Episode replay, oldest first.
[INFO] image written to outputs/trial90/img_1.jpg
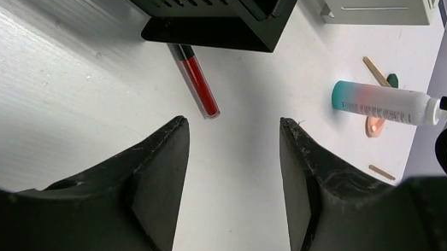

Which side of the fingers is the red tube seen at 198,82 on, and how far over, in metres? Left 0.037 m.
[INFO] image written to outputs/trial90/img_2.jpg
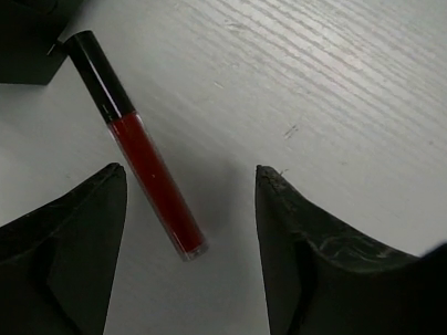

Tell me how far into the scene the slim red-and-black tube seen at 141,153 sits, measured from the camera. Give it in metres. 0.181 m.
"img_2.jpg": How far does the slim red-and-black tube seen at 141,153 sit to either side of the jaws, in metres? Left 0.021 m.
